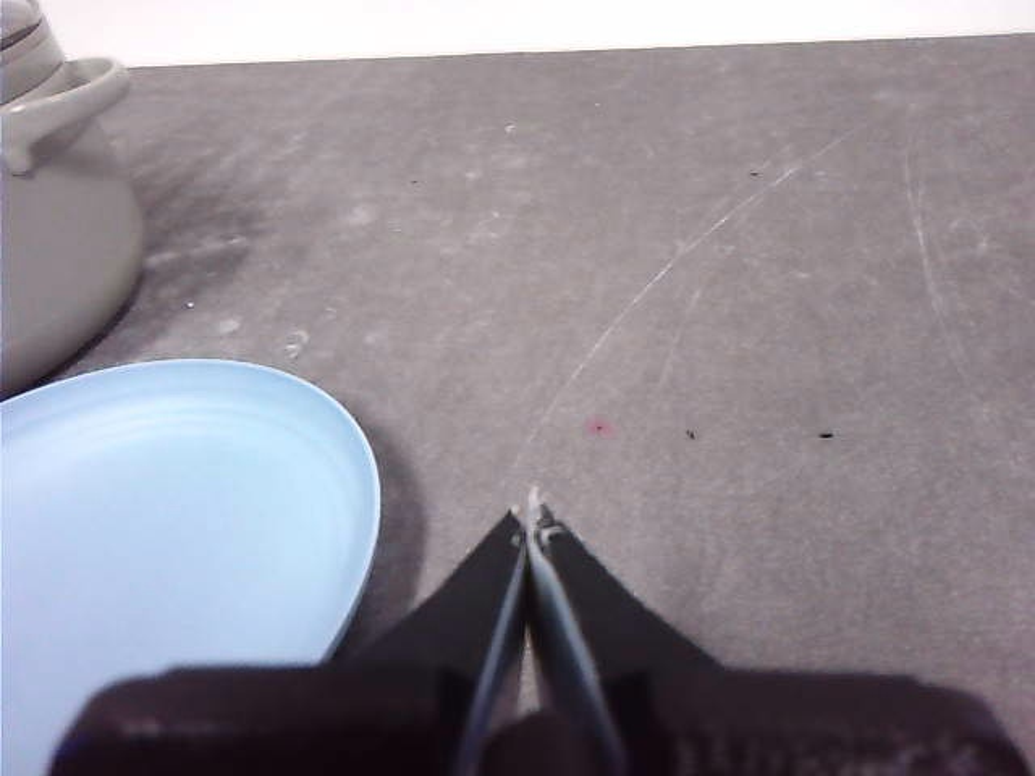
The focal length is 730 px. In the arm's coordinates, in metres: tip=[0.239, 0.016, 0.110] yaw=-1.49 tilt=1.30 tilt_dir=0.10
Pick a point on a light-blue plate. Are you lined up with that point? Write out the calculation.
Light-blue plate: pixel (191, 505)
Spot straight below the gripper: below the image
Gap right in the image ≈ -0.130 m
Gap up in the image ≈ 0.102 m
Image right, in the arm's axes = (cos(yaw), sin(yaw)) = (cos(-1.49), sin(-1.49)) = (0.081, -0.997)
Image up, in the arm's axes = (-sin(yaw), cos(yaw)) = (0.997, 0.081)
Move = gap right × image right + gap up × image up = -0.130 × (0.081, -0.997) + 0.102 × (0.997, 0.081) = (0.091, 0.138) m
New position = tip + move = (0.239, 0.016) + (0.091, 0.138) = (0.330, 0.154) m
Length of the move = √(0.091² + 0.138²) = 0.165 m
Lined up (within 0.02 m)? 0.165 ≥ 0.02, so no
